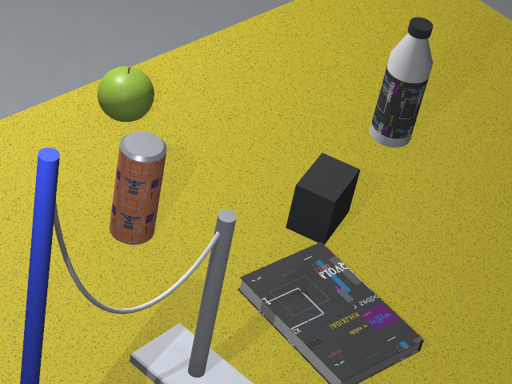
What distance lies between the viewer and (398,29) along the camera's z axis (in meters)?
2.07

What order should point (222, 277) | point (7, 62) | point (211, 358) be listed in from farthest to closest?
point (7, 62), point (211, 358), point (222, 277)

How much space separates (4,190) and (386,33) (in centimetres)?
67.2

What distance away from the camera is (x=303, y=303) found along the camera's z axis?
5.161 ft

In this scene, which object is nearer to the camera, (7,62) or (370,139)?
(370,139)

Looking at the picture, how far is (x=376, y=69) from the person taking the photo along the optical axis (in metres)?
1.98

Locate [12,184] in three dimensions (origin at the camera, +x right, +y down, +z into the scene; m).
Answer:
(-0.292, -0.009, 1.676)

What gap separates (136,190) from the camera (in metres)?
1.57

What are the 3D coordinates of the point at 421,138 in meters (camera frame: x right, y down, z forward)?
(0.222, -0.071, 1.876)

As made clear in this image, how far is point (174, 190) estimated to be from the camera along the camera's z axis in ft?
5.62

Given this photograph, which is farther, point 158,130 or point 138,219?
point 158,130

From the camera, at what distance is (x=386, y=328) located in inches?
61.60

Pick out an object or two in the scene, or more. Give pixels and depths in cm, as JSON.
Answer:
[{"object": "box", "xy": [322, 198], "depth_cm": 164.3}, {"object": "bottle", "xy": [403, 86], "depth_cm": 178.8}]

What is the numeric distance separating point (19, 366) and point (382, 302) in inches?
16.46

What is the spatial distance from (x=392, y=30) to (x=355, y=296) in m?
0.60

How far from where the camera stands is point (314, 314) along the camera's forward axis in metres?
1.56

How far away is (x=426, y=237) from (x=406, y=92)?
0.644 ft

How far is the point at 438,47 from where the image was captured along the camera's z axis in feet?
6.73
